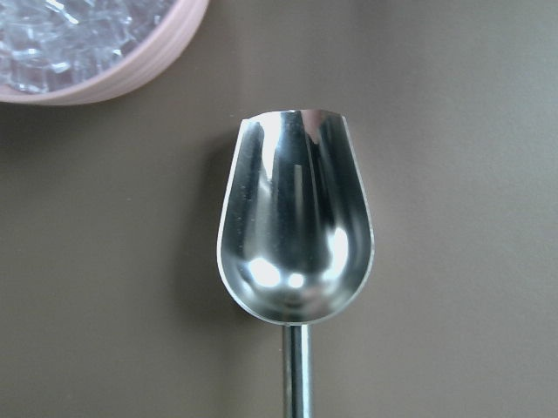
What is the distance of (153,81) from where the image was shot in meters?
0.314

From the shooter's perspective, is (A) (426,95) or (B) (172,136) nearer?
(A) (426,95)

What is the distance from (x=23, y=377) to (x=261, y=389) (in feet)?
0.640

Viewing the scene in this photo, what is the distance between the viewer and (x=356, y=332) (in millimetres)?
292

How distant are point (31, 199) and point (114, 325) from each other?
122 millimetres

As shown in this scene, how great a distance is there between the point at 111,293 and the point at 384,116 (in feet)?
0.816

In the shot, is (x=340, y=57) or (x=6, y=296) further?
(x=6, y=296)

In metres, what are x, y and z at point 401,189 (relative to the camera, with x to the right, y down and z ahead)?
(0.087, -0.013, 0.290)

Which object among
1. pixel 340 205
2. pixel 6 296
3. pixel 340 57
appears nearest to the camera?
pixel 340 205

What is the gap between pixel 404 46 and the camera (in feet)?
0.957

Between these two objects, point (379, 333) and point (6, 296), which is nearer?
point (379, 333)

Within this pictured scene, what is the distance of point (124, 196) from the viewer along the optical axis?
1.037ft

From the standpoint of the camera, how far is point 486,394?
28.0cm

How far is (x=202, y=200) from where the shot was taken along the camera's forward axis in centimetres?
30.9

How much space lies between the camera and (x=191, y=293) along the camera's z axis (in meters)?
0.309

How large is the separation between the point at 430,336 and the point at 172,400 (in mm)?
199

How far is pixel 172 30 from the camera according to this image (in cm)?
22.4

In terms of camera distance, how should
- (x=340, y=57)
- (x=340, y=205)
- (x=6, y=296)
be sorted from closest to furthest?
(x=340, y=205), (x=340, y=57), (x=6, y=296)

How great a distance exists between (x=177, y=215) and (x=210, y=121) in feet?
0.252

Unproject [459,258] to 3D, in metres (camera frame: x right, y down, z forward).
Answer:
(0.126, 0.036, 0.285)

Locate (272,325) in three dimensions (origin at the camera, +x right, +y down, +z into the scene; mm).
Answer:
(-6, 88, 301)

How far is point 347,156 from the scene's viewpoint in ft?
0.904

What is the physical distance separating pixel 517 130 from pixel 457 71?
0.193ft
